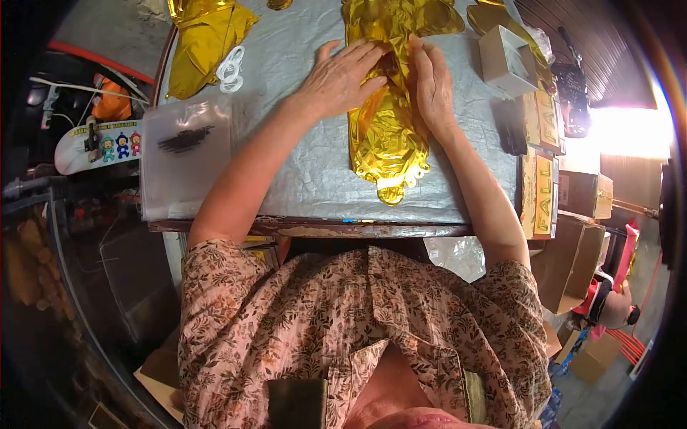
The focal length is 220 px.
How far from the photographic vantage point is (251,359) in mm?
160

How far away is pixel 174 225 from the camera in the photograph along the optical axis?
31.8cm

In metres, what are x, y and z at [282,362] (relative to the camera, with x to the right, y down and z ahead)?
(-0.052, 0.140, 0.168)

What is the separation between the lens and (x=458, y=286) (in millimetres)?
307

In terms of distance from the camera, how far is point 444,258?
45.39 inches

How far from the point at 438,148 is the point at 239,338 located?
1.240ft

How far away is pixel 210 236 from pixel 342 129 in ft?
0.782

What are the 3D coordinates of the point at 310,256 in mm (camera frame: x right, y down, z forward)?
(-52, 79, 403)

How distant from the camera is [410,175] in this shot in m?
0.331

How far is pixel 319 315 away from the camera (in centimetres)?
22.9

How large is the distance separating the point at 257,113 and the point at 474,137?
0.371 metres

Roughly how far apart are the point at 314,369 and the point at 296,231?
0.660 ft

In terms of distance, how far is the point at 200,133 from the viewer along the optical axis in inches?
11.98

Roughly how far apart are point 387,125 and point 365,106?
0.046 metres

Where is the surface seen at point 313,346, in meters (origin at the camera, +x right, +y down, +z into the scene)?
(-0.025, 0.134, 0.193)

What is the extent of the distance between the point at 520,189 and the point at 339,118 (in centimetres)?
37.7

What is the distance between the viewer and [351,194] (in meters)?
0.333

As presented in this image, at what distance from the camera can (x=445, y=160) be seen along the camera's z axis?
0.329 meters
